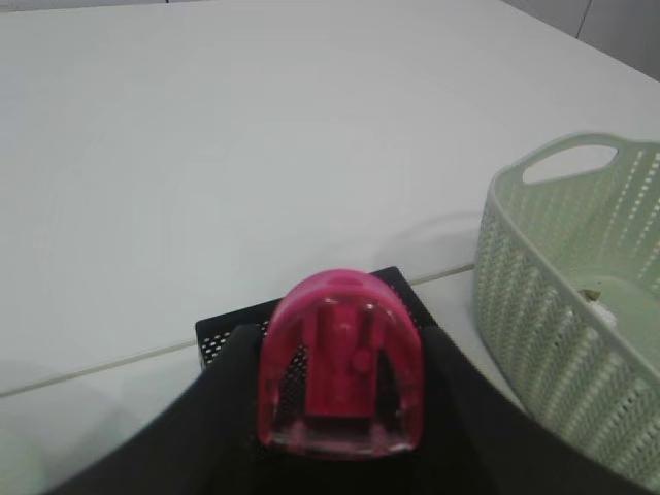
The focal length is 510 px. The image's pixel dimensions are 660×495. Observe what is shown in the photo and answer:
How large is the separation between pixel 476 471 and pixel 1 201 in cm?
37.9

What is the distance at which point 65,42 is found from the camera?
22.28 inches

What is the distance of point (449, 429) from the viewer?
0.285ft

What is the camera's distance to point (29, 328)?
27.6 centimetres

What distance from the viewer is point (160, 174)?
1.283ft

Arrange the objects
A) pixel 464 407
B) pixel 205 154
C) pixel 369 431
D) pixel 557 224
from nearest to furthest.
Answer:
pixel 464 407
pixel 369 431
pixel 557 224
pixel 205 154

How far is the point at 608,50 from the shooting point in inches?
46.27

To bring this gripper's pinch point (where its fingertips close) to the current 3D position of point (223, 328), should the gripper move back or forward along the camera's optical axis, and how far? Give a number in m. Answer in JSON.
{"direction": "forward", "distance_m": 0.033}

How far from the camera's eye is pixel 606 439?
200mm

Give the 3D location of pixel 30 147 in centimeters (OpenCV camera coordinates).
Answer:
(-23.7, -6.5, 40.4)

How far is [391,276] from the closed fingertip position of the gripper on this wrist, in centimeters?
6.1

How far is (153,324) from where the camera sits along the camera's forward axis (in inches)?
11.16

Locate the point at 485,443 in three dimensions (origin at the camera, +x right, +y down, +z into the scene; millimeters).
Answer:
(22, 31, 73)

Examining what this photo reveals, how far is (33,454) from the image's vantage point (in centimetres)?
22.5

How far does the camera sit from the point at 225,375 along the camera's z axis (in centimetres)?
9.4

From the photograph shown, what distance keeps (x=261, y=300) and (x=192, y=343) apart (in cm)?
4.7

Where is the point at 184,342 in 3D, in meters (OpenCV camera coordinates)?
(-0.079, 0.061, 0.276)

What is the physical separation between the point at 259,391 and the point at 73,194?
315 millimetres

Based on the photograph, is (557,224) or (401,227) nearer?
(557,224)

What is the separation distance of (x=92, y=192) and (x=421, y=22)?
0.526 m

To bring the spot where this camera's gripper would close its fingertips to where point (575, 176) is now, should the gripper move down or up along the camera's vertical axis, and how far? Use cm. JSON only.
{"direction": "up", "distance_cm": 6.2}

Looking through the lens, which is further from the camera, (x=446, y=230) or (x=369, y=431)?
(x=446, y=230)

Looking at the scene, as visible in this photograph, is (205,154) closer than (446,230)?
No

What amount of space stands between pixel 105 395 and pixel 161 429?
19.8 cm

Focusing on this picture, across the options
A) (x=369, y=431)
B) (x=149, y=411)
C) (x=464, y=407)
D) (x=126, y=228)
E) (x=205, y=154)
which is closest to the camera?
(x=464, y=407)

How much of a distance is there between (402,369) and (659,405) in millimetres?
117

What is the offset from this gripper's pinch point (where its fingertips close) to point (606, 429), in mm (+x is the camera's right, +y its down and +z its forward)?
(104, 45, 77)
